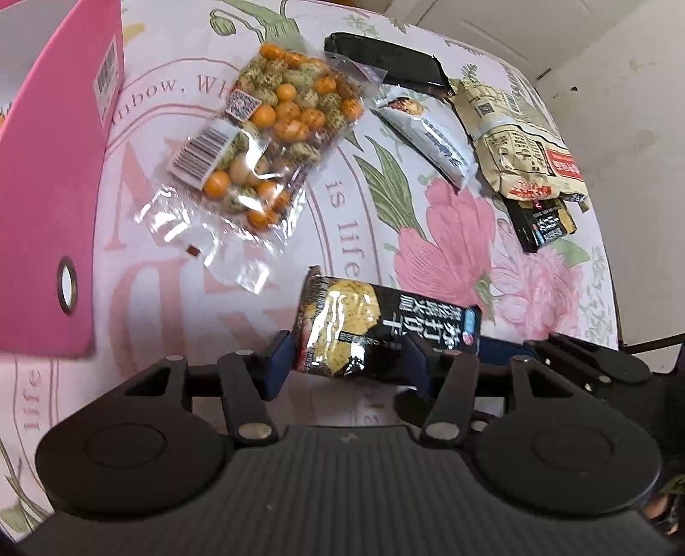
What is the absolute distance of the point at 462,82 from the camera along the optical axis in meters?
0.273

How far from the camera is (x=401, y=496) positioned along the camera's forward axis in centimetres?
4.3

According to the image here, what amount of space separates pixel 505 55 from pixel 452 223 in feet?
4.802

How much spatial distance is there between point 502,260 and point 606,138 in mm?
1473

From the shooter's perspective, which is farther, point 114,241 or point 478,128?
point 478,128

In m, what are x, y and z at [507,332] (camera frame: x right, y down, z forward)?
(0.131, 0.056, 0.232)

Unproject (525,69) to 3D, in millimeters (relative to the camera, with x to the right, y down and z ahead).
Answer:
(912, -990, 1209)

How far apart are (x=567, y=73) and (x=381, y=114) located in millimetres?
1671

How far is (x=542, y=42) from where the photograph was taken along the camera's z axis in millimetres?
1010

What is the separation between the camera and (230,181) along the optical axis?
0.166 meters

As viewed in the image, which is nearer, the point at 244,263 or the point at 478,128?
the point at 244,263

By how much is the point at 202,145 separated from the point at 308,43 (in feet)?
0.547

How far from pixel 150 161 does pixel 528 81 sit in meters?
0.614

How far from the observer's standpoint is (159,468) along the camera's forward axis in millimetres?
43

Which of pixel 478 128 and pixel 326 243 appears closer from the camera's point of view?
pixel 326 243

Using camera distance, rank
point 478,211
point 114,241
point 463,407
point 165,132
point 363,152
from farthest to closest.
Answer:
1. point 478,211
2. point 363,152
3. point 165,132
4. point 114,241
5. point 463,407

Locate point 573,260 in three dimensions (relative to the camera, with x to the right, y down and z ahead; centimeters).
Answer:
(25.3, -0.3, 29.1)

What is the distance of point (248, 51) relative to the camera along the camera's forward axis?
0.688 feet

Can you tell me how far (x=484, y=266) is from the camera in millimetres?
235

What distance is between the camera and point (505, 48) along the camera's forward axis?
3.552ft

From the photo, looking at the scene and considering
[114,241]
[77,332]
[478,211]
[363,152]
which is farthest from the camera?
[478,211]

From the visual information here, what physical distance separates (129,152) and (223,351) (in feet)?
0.447

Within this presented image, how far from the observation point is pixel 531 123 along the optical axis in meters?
0.277
